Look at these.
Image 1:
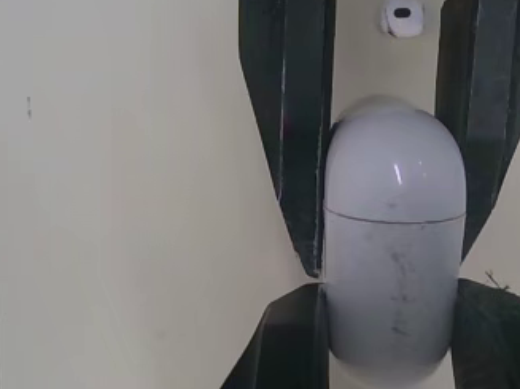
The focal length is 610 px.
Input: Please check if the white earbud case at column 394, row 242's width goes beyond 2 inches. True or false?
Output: false
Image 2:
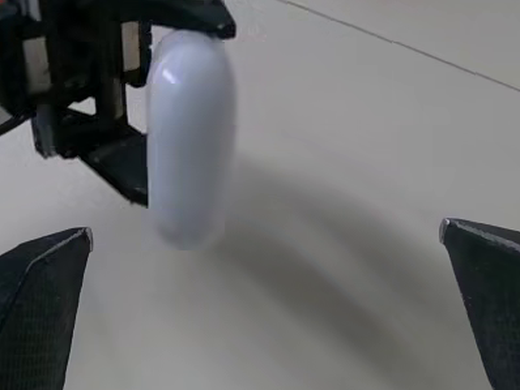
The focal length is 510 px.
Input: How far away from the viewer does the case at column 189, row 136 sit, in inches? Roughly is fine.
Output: 5
